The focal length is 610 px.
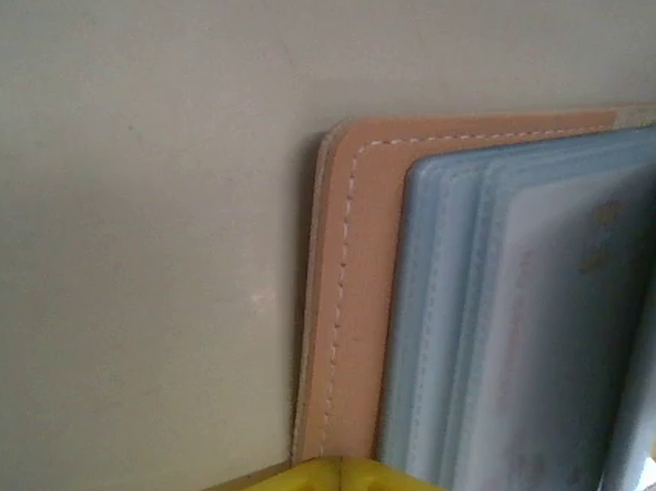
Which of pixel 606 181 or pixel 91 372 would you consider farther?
pixel 606 181

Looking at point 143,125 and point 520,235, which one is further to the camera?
point 520,235

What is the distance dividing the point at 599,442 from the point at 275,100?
100 millimetres

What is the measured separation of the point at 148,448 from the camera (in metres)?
0.074

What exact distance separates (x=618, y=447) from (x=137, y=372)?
9.8cm

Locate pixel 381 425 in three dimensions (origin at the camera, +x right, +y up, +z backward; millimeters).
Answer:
(8, -27, -89)

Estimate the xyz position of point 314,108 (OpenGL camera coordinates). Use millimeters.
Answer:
(-2, 16, -72)

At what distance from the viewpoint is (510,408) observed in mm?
97

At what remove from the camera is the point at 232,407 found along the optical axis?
79 millimetres

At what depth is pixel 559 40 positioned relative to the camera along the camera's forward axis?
3.70 inches

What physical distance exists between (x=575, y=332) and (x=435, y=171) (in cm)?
4.5

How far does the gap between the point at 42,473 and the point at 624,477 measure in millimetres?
106

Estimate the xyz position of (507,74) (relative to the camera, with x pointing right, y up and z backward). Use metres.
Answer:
(0.027, 0.025, -0.090)

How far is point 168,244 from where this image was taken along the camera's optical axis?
0.067m

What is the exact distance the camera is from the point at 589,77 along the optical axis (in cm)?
10.1

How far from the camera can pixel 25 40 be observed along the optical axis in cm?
5.3

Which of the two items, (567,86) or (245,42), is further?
(567,86)

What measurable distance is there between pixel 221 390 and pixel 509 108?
0.194 ft

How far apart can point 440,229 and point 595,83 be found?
4.7 cm

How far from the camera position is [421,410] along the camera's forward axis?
0.087m

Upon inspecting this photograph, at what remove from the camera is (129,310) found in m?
0.067
